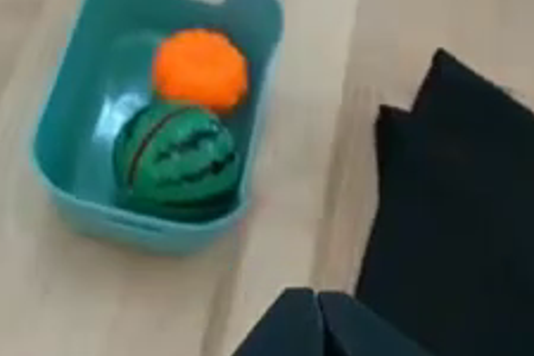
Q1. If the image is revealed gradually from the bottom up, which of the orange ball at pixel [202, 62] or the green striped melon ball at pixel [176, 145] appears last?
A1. The orange ball

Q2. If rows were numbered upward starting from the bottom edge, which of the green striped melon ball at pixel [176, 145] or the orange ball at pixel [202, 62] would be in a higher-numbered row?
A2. The orange ball

